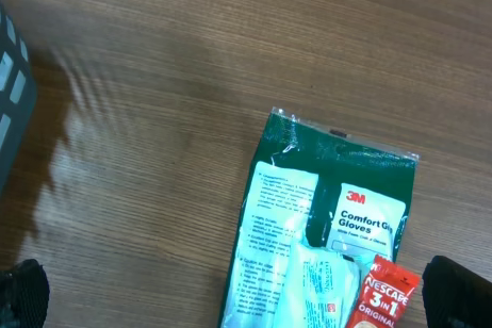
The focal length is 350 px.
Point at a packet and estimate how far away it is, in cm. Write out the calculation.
Location: (390, 283)
Opposite edges: (358, 301), (396, 320)
Apparent size = √((396 - 358)² + (320 - 301)²) = 42 px
Physical size ≈ 2.7 cm
Depth = focal length × physical size / apparent size = 350 × 2.7 / 42 = 22.5 cm
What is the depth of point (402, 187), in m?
0.294
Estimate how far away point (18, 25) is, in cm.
29.2
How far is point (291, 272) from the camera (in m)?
0.240
